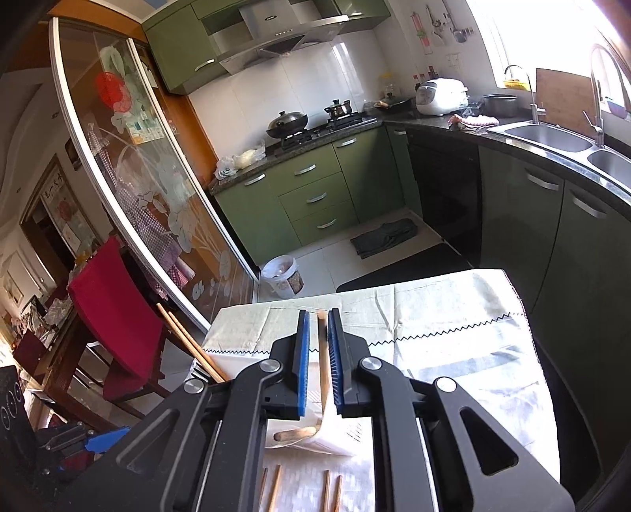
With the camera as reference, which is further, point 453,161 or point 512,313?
point 453,161

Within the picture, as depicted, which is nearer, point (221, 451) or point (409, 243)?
point (221, 451)

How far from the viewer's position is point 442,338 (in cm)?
29.6

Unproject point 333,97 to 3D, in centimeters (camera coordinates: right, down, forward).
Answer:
(17.3, -138.9, 172.8)

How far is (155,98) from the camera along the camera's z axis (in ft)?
3.35

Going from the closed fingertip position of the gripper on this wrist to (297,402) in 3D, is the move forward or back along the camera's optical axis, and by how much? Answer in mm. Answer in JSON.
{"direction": "back", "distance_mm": 60}

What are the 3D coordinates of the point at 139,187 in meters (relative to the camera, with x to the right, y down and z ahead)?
(-0.754, -0.317, 0.824)

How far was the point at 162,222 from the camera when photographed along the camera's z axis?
945 millimetres

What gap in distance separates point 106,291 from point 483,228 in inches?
66.21

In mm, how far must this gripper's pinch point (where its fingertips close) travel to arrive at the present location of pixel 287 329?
312

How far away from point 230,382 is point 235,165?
6.019 ft

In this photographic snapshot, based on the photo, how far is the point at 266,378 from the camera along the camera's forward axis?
7.4 cm

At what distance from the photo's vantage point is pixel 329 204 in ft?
5.64

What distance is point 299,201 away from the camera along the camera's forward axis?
1.68 m

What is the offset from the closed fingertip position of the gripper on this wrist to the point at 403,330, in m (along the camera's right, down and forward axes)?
(0.132, 0.067, 0.205)

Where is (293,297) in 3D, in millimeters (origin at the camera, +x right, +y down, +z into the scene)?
(-137, 250, 1631)

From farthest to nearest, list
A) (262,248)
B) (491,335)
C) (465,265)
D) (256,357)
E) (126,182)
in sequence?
1. (262,248)
2. (465,265)
3. (126,182)
4. (256,357)
5. (491,335)

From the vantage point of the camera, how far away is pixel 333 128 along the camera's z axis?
1.57 meters

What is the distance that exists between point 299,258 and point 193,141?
126.8 centimetres

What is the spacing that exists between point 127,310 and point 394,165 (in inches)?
73.43

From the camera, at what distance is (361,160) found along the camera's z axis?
5.094 ft

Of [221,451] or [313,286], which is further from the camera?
[313,286]

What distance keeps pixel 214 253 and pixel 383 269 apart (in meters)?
1.04

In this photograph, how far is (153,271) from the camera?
772 mm

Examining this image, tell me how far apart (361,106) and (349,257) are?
1.33 m

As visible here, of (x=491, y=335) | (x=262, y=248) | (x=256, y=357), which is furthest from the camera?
(x=262, y=248)

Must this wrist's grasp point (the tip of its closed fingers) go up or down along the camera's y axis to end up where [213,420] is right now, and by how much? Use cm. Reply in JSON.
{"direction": "down", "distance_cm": 1.8}
